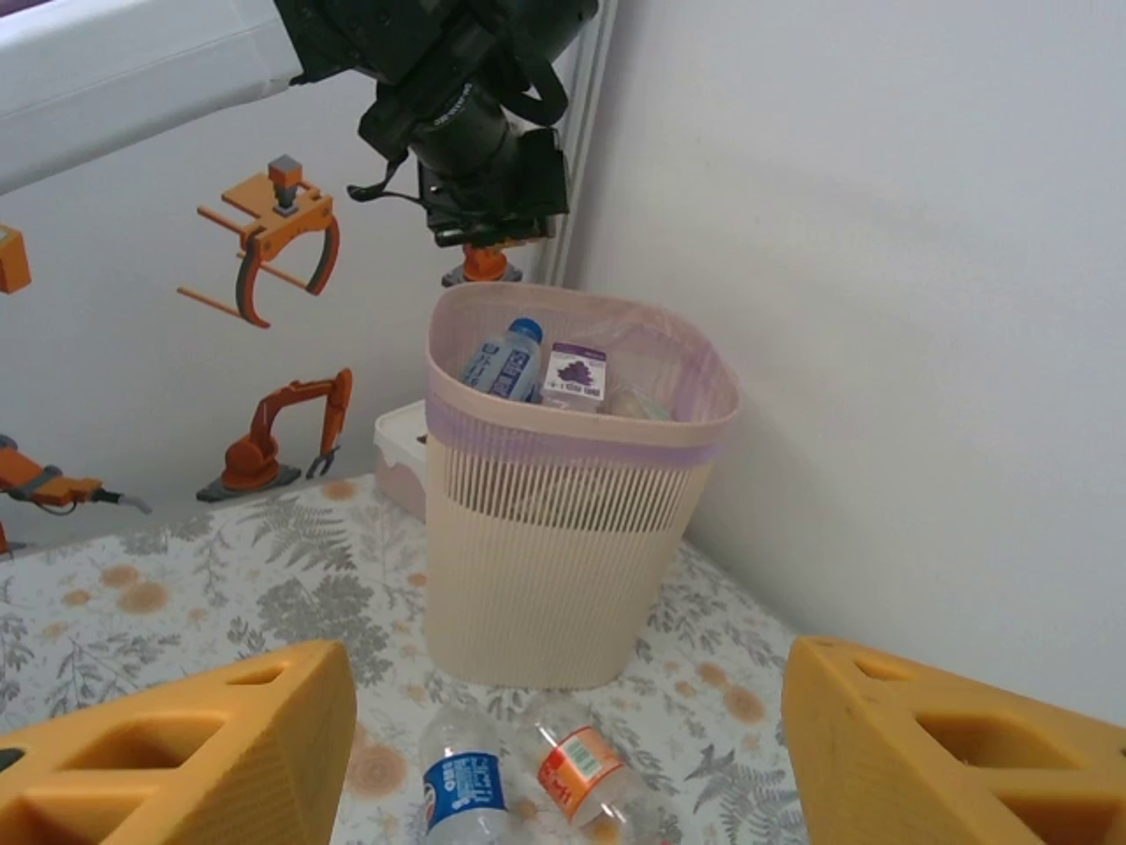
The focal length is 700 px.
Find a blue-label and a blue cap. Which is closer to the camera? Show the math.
Blue-label: pixel (463, 782), depth ~ 48.0 cm
Blue cap: pixel (525, 326), depth ~ 64.4 cm
Depths: 48.0 < 64.4
Closer: blue-label
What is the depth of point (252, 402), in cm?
80.7
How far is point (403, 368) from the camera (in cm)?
91.9
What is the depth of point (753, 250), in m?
0.773
